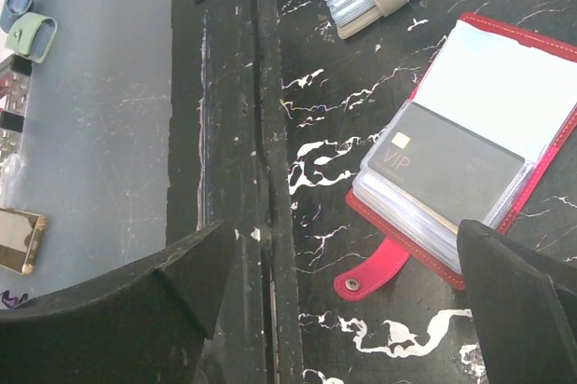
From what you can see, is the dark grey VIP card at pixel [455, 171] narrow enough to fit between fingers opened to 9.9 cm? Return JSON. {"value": true}
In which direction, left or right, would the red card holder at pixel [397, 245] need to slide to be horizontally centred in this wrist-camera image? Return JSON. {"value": "left"}
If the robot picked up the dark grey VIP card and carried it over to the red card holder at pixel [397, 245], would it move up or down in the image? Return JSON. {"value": "down"}
